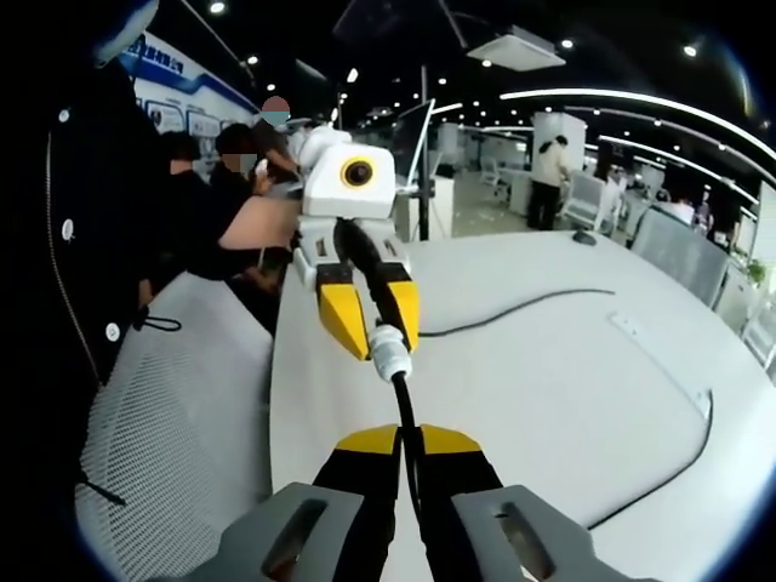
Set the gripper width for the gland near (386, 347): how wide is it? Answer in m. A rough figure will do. 0.02 m
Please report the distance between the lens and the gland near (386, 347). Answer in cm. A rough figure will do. 14 cm
